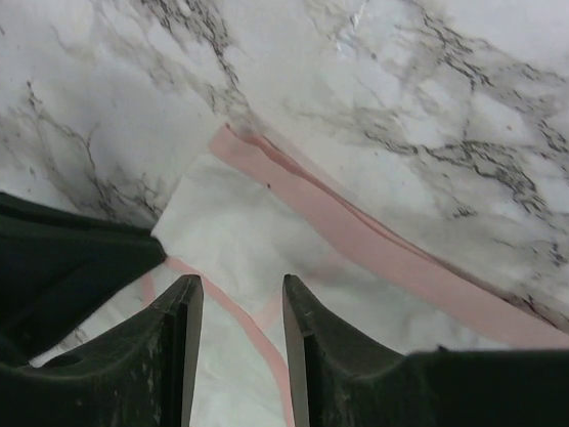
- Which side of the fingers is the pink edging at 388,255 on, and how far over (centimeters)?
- Maybe 6.1 cm right.
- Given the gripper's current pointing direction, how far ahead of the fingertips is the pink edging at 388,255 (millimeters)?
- Approximately 19 mm.
